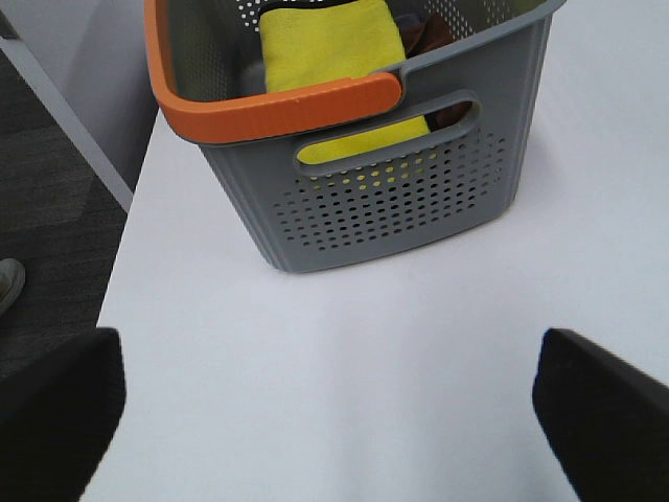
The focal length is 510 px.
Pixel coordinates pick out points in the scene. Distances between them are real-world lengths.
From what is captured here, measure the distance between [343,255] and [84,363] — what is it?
1.065 feet

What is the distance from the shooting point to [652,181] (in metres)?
0.422

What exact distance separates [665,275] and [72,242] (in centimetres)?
167.2

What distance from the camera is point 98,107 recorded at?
614 millimetres

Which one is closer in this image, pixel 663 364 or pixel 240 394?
pixel 663 364

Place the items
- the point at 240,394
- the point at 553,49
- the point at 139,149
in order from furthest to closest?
the point at 139,149
the point at 553,49
the point at 240,394

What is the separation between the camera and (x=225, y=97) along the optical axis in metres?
0.524

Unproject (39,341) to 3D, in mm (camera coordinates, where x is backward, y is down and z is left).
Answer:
(-1446, 314, 814)

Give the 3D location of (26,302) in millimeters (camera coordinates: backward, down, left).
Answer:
(-1547, 221, 908)

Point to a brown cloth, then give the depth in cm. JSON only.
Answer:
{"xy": [429, 37], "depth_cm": 50.5}

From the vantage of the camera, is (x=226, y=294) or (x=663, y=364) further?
(x=226, y=294)

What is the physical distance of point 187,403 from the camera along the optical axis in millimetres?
398

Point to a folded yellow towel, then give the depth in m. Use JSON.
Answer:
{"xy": [335, 64], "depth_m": 0.495}

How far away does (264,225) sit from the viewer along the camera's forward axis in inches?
14.84

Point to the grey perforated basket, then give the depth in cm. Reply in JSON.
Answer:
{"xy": [387, 208], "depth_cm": 38.2}

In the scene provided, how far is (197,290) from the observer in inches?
18.16

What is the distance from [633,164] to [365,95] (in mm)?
281

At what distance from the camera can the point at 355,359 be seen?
389mm

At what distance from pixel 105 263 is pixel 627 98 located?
4.823 feet

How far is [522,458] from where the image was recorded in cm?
32.5
